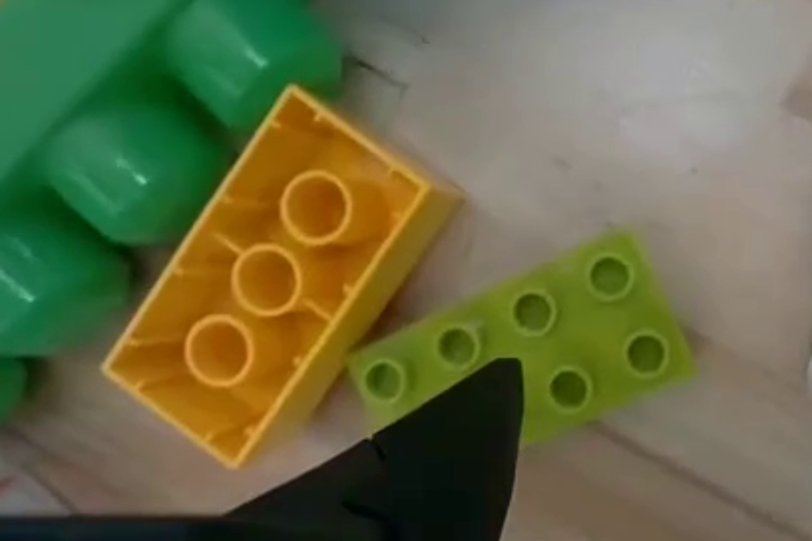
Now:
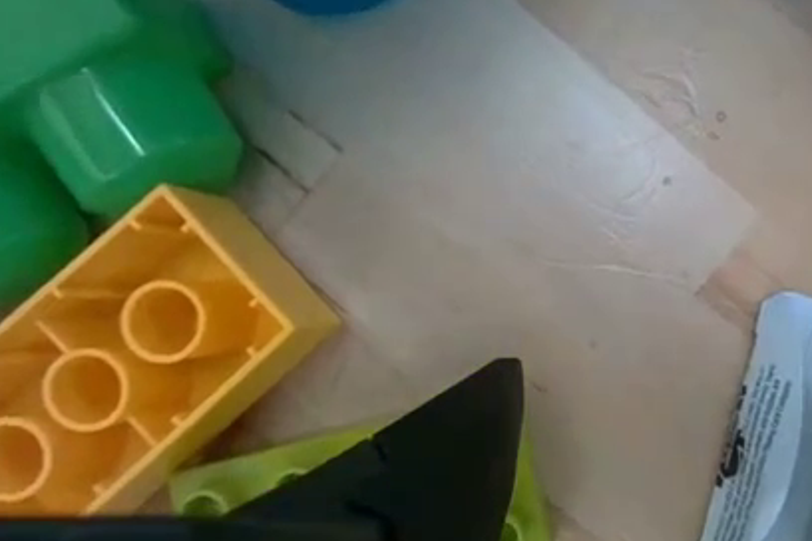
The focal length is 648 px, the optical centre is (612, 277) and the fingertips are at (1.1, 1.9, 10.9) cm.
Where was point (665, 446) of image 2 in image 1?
[771, 249]
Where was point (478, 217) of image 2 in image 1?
[563, 77]
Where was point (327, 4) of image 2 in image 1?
out of view
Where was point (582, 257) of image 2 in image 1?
[665, 95]
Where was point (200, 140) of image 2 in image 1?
[308, 45]
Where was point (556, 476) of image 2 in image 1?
[684, 300]
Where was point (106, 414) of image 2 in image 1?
[287, 298]
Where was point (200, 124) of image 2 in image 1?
[305, 31]
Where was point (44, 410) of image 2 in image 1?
[238, 304]
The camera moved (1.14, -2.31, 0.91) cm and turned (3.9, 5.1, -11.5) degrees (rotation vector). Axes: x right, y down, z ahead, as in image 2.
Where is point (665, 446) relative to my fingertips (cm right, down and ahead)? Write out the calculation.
Match in image 1: (771, 249)
Lens distortion: small
Corrected for the turn = (771, 249) rotated by (-3.9, -5.1, 11.5) degrees = (709, 319)
Parallax in y = 319 − 446 = -127 px
Pixels from centre = 319 − 277 = 42 px
Depth = (focal length × move down − pixels from centre × move ahead) ÷ parallax = (648 × (-2.31) − 42 × 0.91) ÷ (-127) = (-1496.88 − 38.22) ÷ (-127) = -1535.1 ÷ (-127) = 12.1 cm
Right of the camera = (x − centre x) × depth ÷ focal length = (665 − 612) × 12.1 ÷ 648 = 1.0 cm
Down from the camera = (y − centre y) × depth ÷ focal length = (446 − 277) × 12.1 ÷ 648 = 3.2 cm
From the fingertips = (right, down, depth) − fingertips = (1.0, 3.2, 12.1) − (1.1, 1.9, 10.9) = (-0.1, 1.3, 1.2) cm
Would the fingertips close on that exact spot? maybe
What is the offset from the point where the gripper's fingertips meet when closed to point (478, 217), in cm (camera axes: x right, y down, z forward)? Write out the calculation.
Match in image 1: (563, 77)
Lens distortion: small
Corrected for the turn = (563, 77) rotated by (-3.9, -5.1, 11.5) degrees = (543, 111)
Parallax in y = 111 − 217 = -106 px
Pixels from centre = 111 − 277 = -166 px
Depth = (focal length × move down − pixels from centre × move ahead) ÷ parallax = (648 × (-2.31) − (-166) × 0.91) ÷ (-106) = (-1496.88 − (-151.06)) ÷ (-106) = -1345.82 ÷ (-106) = 12.7 cm
Right of the camera = (x − centre x) × depth ÷ focal length = (478 − 612) × 12.7 ÷ 648 = -2.6 cm
Down from the camera = (y − centre y) × depth ÷ focal length = (217 − 277) × 12.7 ÷ 648 = -1.2 cm
From the fingertips = (right, down, depth) − fingertips = (-2.6, -1.2, 12.7) − (1.1, 1.9, 10.9) = (-3.7, -3.1, 1.8) cm
Would the fingertips close on that exact spot? no
